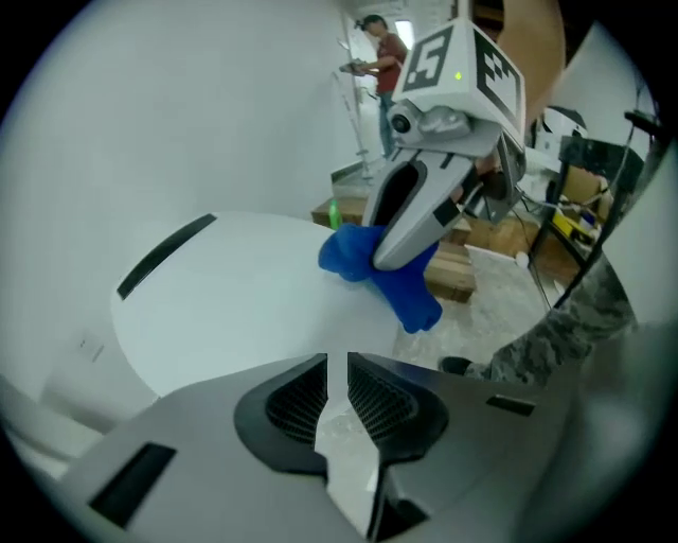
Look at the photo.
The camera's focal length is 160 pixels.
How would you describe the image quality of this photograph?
The image has strong wide-angle distortion with dark corners, and it appears somewhat soft.

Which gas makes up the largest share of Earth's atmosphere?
Nitrogen

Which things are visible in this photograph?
The photograph shows two grippers, a soft blue object, a white surface, a standing person, a green item, and some wooden boxes or boards.

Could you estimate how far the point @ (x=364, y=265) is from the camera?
Around 5.0 in.

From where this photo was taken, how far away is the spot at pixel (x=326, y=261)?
Around 5.2 in.

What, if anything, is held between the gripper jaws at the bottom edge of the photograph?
Nothing

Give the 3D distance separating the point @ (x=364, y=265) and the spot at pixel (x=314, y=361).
Around 3.1 in.

